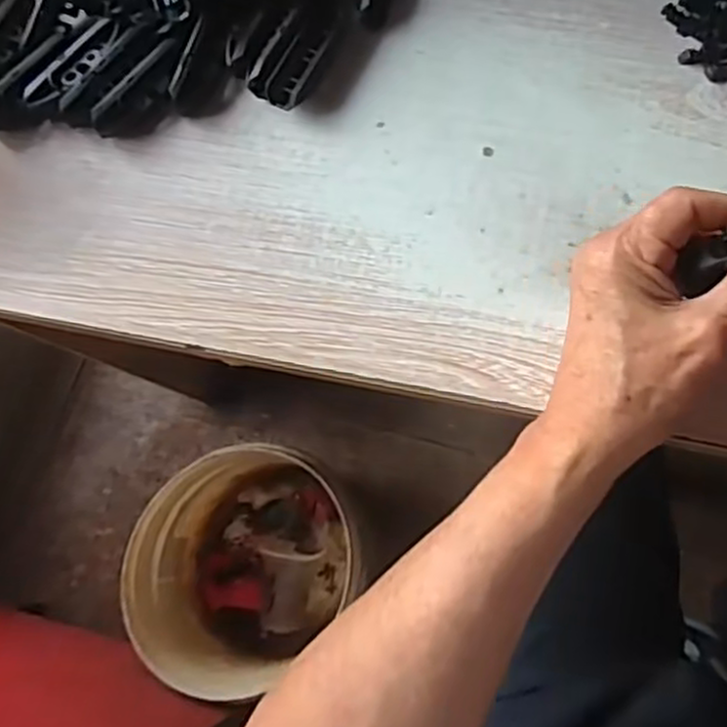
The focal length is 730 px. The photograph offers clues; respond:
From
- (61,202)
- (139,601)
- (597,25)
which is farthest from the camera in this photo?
(139,601)

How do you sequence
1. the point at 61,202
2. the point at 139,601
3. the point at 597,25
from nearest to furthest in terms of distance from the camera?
1. the point at 597,25
2. the point at 61,202
3. the point at 139,601

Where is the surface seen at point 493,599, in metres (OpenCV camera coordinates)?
(0.057, 0.093, 0.317)

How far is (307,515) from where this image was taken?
3.586 feet

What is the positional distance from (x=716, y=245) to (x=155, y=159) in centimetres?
31.6

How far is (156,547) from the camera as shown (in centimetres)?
97.8

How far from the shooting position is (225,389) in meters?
1.16

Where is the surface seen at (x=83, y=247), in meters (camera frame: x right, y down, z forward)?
(-0.151, -0.071, 0.434)

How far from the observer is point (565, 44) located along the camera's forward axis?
39.9 cm

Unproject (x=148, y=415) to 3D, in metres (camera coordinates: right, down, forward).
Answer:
(-0.315, 0.061, 1.233)

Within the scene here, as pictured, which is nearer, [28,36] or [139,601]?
[28,36]

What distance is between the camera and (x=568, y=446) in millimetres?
300

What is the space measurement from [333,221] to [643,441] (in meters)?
0.21

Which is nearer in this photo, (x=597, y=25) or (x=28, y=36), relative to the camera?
(x=597, y=25)

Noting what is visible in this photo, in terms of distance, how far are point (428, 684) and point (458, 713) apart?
0.02 m

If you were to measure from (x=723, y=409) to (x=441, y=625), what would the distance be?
0.546ft

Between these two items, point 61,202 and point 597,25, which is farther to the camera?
point 61,202

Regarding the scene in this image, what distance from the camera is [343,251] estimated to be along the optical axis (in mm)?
403

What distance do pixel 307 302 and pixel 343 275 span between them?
23mm

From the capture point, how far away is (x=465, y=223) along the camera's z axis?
392 millimetres

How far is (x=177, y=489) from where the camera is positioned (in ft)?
3.12

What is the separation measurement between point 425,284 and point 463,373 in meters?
0.05

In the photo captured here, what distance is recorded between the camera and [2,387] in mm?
1209
